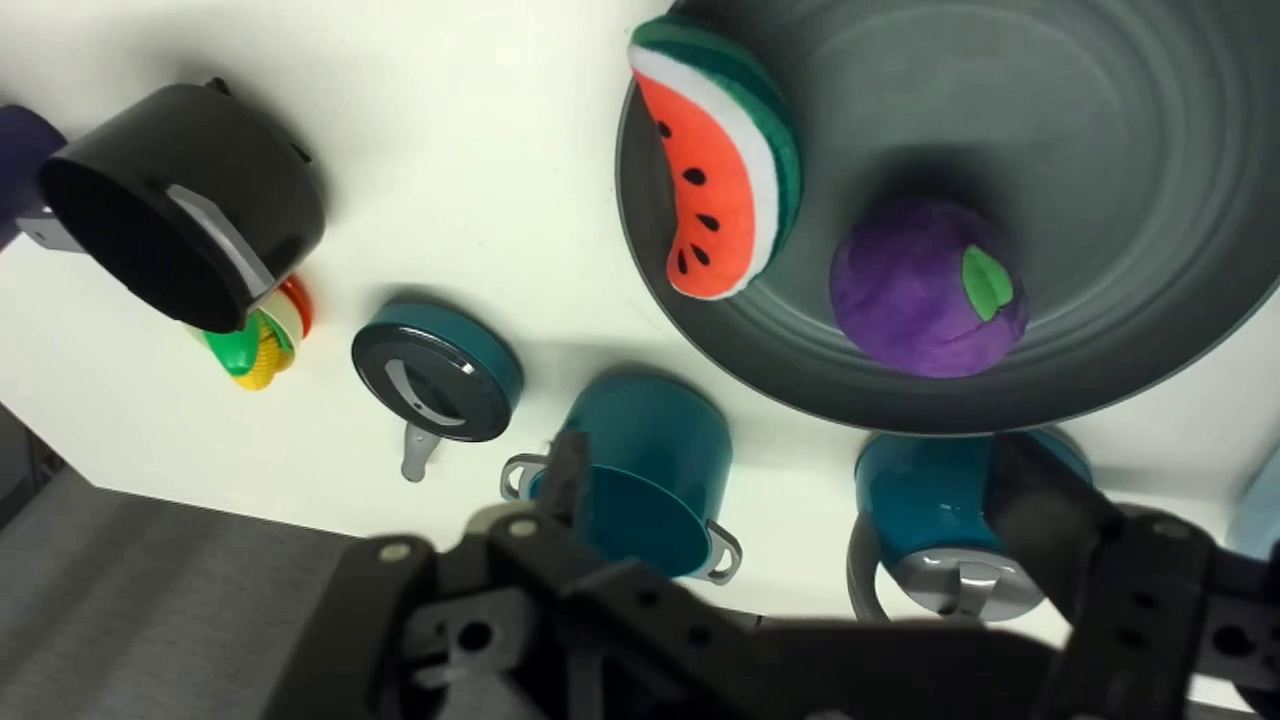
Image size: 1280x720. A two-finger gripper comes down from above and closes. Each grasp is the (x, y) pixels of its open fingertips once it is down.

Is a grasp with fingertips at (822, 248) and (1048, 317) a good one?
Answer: Yes

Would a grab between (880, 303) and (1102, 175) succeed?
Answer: No

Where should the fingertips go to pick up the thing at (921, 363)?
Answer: [[814, 282], [1048, 293]]

